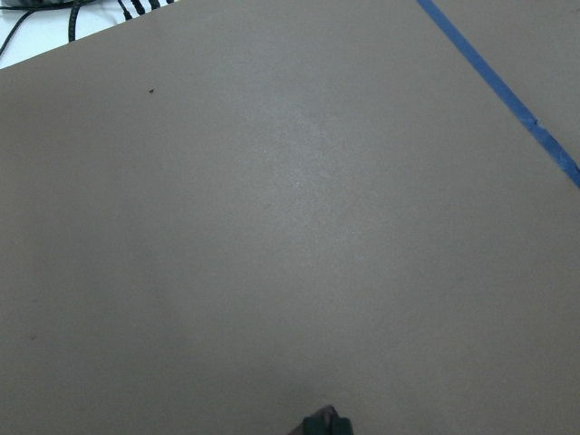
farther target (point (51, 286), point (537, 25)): point (537, 25)
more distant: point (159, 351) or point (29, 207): point (29, 207)
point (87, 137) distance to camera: 0.290 metres
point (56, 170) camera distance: 0.281 metres
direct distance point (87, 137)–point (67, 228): 0.069 metres
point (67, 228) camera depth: 0.262 metres
